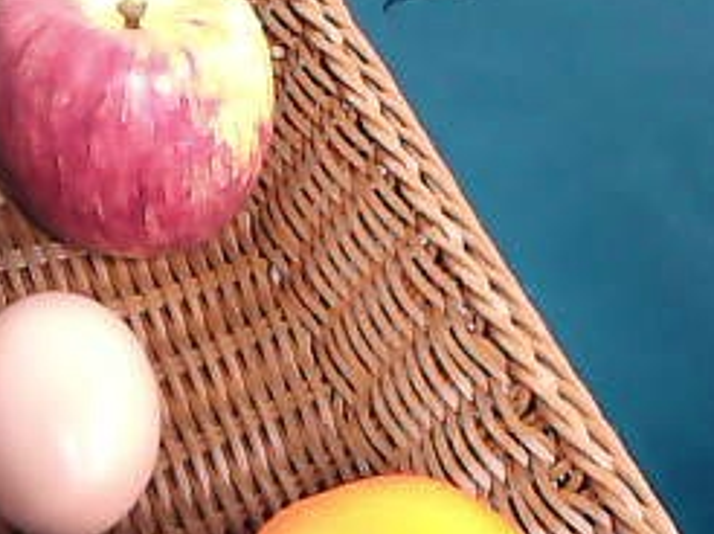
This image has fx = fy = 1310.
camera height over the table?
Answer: 31.7 cm
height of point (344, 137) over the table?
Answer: 5.2 cm
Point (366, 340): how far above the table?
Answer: 2.7 cm
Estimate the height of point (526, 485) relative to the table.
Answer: 4.6 cm
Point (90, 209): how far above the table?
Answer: 4.6 cm
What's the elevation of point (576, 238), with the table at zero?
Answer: 0.0 cm
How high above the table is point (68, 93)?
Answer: 7.4 cm
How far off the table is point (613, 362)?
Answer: 0.0 cm
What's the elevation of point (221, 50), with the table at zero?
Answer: 7.7 cm
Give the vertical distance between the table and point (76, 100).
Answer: 7.4 cm
